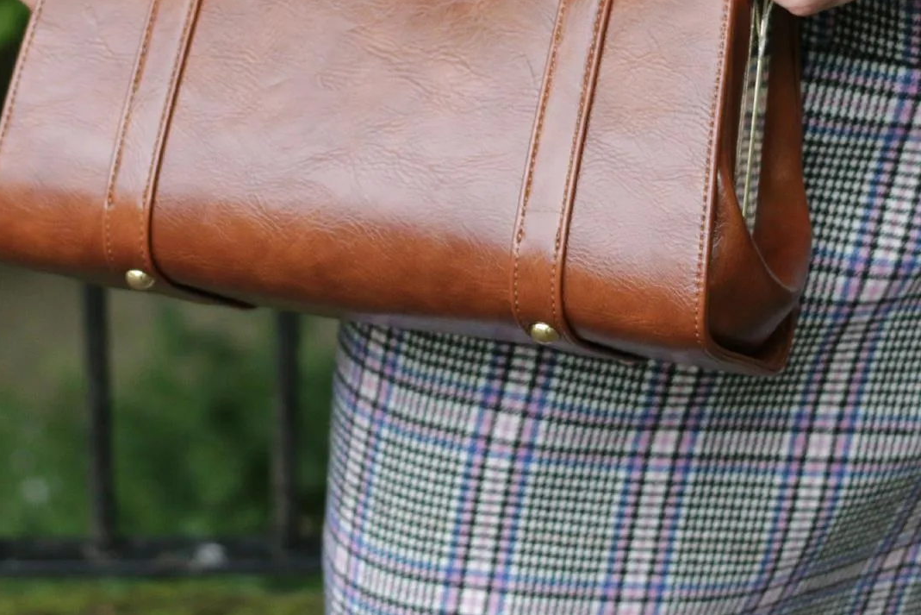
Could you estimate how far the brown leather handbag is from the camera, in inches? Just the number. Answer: 38
